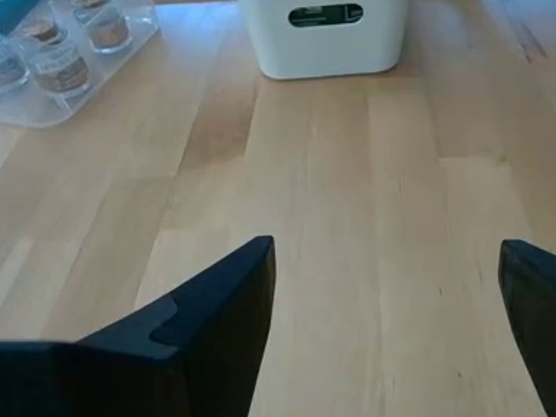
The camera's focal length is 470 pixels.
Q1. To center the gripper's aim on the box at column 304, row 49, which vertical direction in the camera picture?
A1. up

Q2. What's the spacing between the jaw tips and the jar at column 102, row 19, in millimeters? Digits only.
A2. 401

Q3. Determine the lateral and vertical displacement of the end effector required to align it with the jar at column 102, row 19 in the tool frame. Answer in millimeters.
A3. 214 to the left, then 47 up

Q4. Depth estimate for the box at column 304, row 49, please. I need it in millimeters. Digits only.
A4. 383

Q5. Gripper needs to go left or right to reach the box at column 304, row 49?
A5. left

